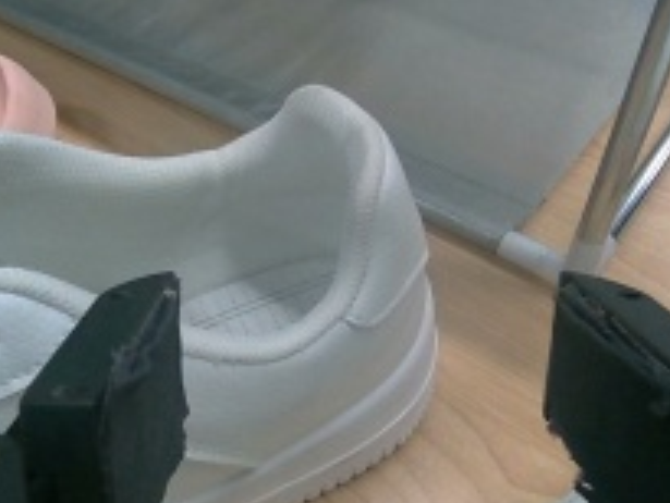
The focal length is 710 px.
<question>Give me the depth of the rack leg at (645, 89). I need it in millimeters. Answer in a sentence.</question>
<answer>The rack leg at (645, 89) is at a depth of 200 mm.</answer>
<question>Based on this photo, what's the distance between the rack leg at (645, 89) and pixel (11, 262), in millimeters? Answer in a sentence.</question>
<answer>As the crow flies, the rack leg at (645, 89) to pixel (11, 262) is 180 mm.</answer>
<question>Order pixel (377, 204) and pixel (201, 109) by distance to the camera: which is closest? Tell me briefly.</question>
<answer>Depth-wise, of pixel (377, 204) and pixel (201, 109), the nearer is pixel (377, 204).</answer>
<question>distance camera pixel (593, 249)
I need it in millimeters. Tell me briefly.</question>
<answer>The scene depth at pixel (593, 249) is 249 mm.</answer>
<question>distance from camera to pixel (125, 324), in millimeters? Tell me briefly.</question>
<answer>The photo places pixel (125, 324) at a depth of 83 mm.</answer>
